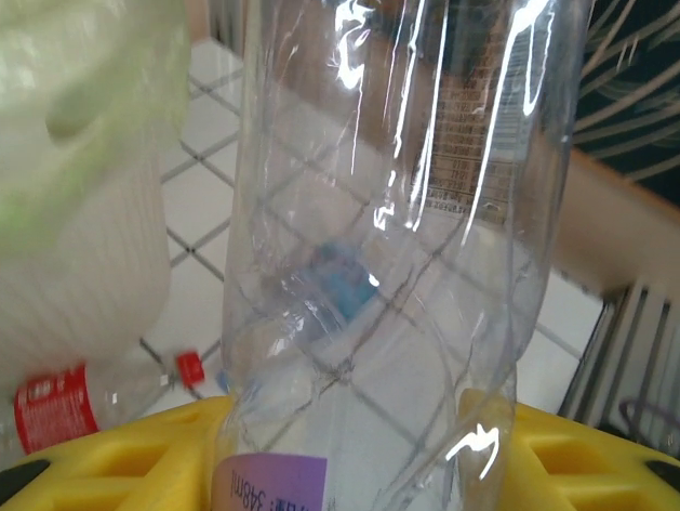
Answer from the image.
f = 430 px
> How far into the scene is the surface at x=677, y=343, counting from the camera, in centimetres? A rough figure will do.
51 centimetres
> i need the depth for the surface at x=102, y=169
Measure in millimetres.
213 millimetres
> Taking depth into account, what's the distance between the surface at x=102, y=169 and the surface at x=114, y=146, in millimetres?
16 millimetres
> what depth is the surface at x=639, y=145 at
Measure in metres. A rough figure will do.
0.46 metres
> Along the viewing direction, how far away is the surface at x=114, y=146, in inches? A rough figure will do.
8 inches
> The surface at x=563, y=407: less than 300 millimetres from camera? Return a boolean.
false
